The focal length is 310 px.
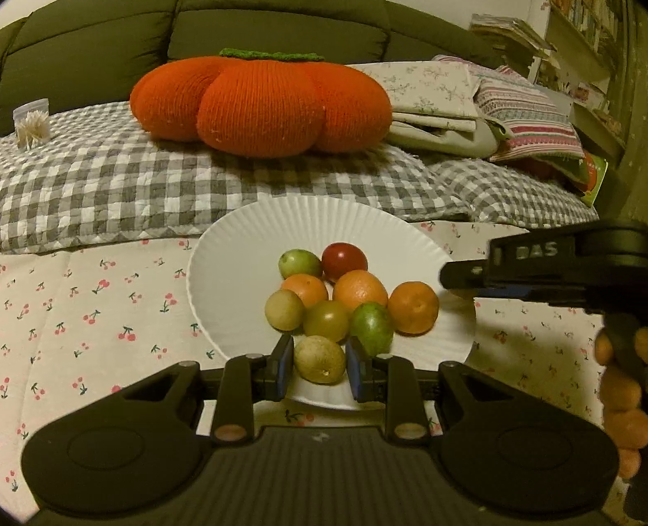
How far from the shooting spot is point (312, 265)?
0.237 meters

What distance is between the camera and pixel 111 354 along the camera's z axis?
17.0 centimetres

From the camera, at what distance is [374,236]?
11.22 inches

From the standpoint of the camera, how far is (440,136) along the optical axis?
0.505 meters

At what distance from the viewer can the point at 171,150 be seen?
29.7cm

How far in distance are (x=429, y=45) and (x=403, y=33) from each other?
9.7 cm

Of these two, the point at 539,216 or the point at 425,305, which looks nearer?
the point at 425,305

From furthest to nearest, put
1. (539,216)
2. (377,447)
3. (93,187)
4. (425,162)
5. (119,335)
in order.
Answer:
(425,162), (539,216), (93,187), (119,335), (377,447)

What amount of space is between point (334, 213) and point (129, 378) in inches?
8.91

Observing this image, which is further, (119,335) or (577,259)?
(119,335)

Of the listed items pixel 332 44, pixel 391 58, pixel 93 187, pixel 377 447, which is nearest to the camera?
pixel 377 447

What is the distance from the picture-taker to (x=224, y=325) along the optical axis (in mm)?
172

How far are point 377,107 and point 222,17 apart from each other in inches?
24.12

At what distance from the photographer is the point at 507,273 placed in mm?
131

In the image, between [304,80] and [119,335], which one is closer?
[119,335]

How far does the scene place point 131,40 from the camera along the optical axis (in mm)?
500

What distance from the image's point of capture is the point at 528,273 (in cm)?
12.3

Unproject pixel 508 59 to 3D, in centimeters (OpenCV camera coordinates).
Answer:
(73.1, -80.9, 84.1)

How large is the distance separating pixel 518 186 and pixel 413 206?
0.968ft

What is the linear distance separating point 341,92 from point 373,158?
0.118 meters

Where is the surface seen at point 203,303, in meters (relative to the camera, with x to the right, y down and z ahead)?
(-0.074, 0.024, 0.177)

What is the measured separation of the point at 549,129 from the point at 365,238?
57.8 centimetres

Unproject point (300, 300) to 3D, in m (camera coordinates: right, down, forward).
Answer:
(-0.015, 0.024, 0.196)
